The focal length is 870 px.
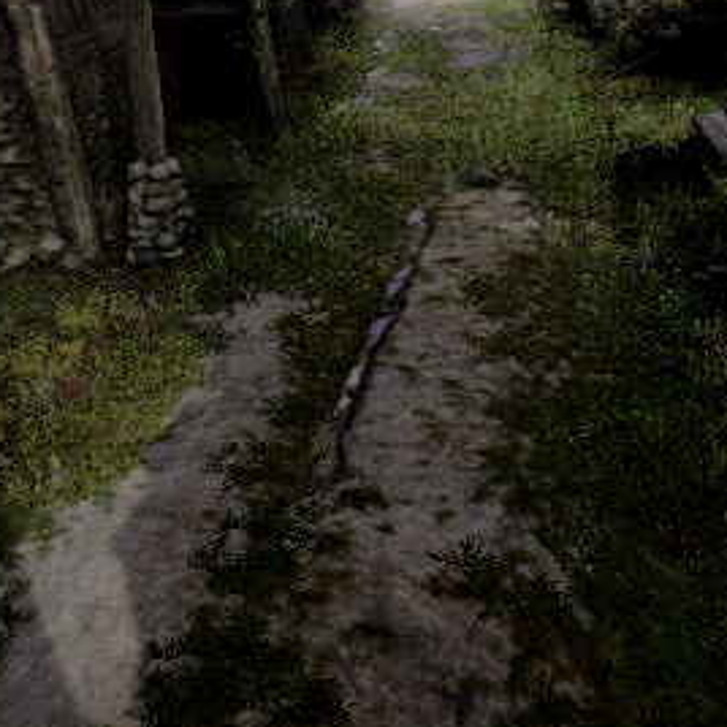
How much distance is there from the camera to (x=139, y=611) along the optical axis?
5.75 m

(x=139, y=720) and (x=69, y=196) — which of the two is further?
(x=69, y=196)

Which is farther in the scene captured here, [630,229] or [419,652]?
[630,229]

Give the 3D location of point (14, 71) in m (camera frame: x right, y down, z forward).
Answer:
(-4.42, -3.72, 10.14)

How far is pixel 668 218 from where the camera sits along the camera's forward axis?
1042cm

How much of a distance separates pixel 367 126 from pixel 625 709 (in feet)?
36.0

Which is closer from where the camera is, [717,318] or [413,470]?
[413,470]

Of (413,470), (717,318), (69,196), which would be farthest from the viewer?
(69,196)

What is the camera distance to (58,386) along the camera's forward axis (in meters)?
8.38

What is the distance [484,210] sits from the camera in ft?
37.4

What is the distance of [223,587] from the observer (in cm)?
597

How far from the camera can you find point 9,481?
710 cm

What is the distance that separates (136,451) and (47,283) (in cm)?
398

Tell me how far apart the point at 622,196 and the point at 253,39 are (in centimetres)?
703

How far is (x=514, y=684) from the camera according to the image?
5337 millimetres

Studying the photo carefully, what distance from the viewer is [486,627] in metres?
5.66

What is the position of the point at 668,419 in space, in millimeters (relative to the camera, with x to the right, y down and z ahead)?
(2284, 368, 7530)

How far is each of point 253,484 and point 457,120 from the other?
980cm

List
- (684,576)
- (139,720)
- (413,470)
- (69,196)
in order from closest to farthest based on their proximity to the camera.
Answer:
(139,720), (684,576), (413,470), (69,196)

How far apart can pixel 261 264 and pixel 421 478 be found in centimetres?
395

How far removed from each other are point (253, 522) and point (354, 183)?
7280mm

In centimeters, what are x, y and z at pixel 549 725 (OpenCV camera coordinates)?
(90, 185, 516)

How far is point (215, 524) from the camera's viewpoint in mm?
6470
